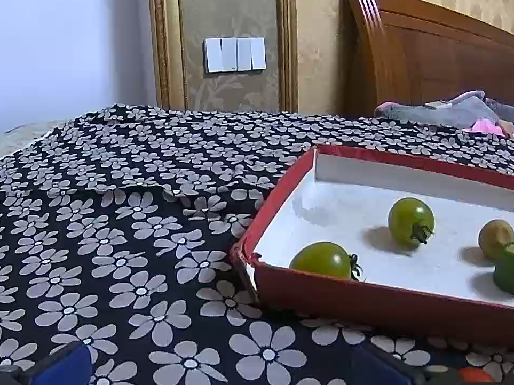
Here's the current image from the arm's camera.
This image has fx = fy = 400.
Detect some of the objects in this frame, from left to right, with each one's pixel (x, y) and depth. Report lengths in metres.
white light switch: [213, 46], 0.901 m
white light switch: [229, 45], 0.917 m
white light switch: [244, 44], 0.934 m
white light switch: [258, 62], 0.975 m
green tomato: [327, 258], 0.203 m
green tomato: [411, 222], 0.247 m

